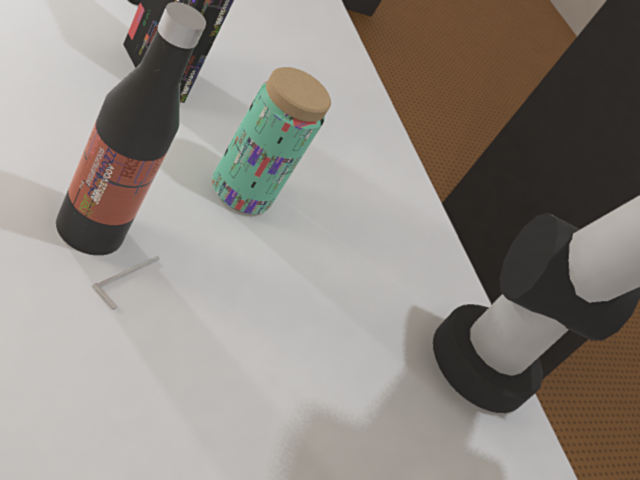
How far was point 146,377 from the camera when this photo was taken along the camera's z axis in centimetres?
66.7

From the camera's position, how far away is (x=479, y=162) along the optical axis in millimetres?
2573

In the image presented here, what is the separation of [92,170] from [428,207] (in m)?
0.471

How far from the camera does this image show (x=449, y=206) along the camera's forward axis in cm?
267.0

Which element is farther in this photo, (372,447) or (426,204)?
(426,204)

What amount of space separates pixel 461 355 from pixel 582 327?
117 mm

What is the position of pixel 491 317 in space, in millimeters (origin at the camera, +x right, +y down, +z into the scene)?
(164, 74, 813)

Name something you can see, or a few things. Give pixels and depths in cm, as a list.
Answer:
- bottle (130, 139): 63.9 cm

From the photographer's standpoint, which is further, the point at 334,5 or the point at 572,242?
the point at 334,5

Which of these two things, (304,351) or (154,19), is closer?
(304,351)

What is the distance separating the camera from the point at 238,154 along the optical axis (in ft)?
2.666

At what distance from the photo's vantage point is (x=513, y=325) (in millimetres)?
791

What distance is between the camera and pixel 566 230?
0.744 metres

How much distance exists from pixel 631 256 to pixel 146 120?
0.391 meters

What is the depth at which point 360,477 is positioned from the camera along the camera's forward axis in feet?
2.300

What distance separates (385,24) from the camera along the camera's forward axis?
3.486m

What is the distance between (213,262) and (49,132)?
0.198 meters

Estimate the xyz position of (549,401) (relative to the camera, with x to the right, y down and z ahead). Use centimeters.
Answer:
(63.5, 44.7, 235.1)
